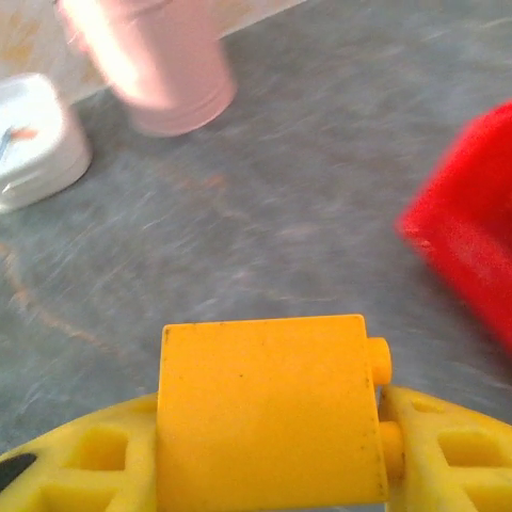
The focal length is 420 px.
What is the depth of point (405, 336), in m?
0.22
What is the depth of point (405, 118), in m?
0.31
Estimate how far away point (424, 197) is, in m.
0.21
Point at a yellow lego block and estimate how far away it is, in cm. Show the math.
Pixel: (268, 415)
Opposite edges: (158, 417), (376, 411)
Apparent size = sqrt((376 - 158)^2 + (417 - 411)^2) = 218 px
Actual size: about 3.8 cm
Depth = focal length * actual size / apparent size = 420 * 3.8 / 218 = 7.3 cm
